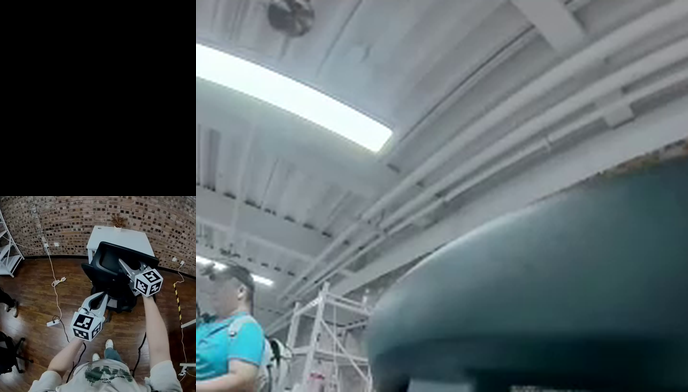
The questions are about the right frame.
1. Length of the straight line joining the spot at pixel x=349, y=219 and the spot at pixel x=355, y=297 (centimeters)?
Roughly 92.9 centimeters.
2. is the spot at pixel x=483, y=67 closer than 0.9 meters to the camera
No.
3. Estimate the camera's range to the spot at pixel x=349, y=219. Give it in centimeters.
Roughly 315.5 centimeters.
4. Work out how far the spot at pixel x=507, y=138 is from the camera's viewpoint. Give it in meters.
Roughly 1.659 meters.
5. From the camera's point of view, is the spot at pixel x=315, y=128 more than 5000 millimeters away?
No.
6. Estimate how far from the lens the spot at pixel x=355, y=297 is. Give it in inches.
Roughly 124.8 inches.
